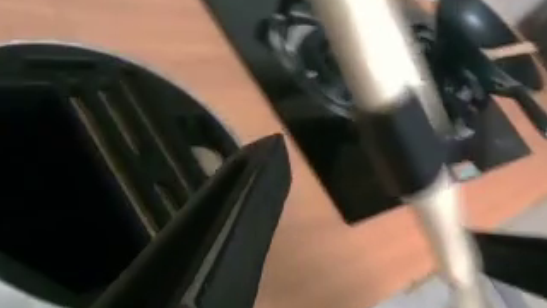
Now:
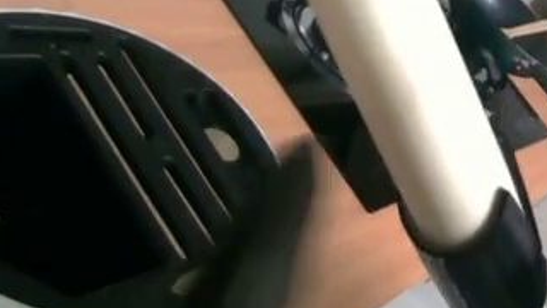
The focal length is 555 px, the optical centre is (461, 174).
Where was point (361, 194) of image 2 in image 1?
[342, 205]
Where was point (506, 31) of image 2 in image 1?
[488, 52]
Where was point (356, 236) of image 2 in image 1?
[335, 248]
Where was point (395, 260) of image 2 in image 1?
[375, 271]
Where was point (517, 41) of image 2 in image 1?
[499, 63]
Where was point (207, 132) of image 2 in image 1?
[194, 150]
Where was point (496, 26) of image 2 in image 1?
[477, 46]
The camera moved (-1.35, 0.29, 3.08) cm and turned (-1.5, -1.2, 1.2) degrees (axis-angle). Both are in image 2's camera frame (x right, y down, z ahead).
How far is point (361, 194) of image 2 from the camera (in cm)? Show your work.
Match in image 1: (342, 205)
Lens distortion: small
Without the rotation = (342, 205) rotated by (1.5, 1.2, -1.2) degrees = (355, 193)
Parallax in x = 355 - 361 = -6 px, too small to triangulate
Depth ≈ 64.5 cm
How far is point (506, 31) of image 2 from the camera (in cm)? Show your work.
Match in image 1: (488, 52)
Lens distortion: small
Without the rotation = (488, 52) rotated by (1.5, 1.2, -1.2) degrees = (497, 36)
Parallax in x = 497 - 506 = -9 px, too small to triangulate
Depth ≈ 103.2 cm
